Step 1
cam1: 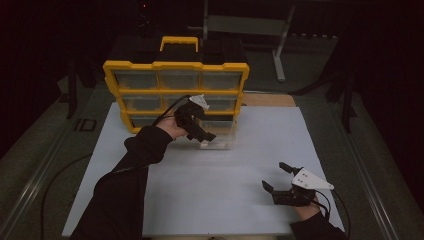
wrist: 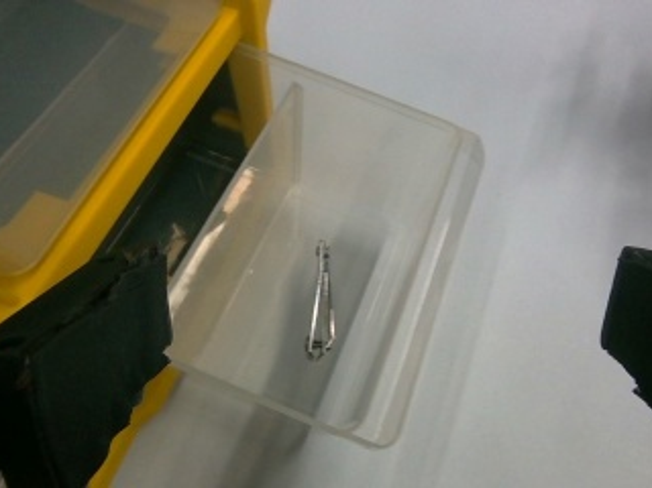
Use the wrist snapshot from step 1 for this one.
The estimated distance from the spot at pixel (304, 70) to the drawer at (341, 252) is 4.4 inches.
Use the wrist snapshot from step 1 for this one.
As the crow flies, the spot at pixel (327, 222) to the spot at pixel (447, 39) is 7.2 inches.
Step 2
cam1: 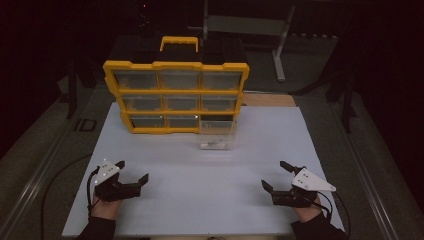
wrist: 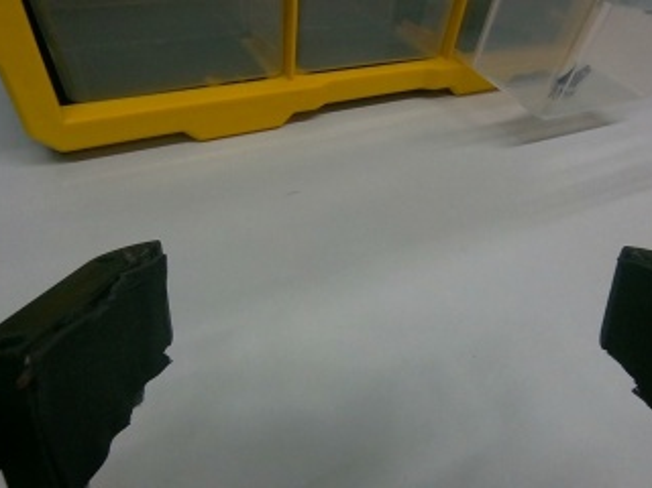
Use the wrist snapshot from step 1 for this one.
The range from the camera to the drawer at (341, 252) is 10.0 inches.
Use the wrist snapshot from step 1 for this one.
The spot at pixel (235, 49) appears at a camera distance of 6.9 inches.
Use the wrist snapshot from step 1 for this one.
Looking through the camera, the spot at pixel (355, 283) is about 9.7 inches away.
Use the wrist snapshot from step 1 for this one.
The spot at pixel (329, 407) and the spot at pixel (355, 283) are 2.6 inches apart.
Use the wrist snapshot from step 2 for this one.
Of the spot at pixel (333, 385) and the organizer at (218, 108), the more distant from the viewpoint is the organizer at (218, 108).
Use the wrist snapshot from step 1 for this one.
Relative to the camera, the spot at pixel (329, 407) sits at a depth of 8.6 inches.
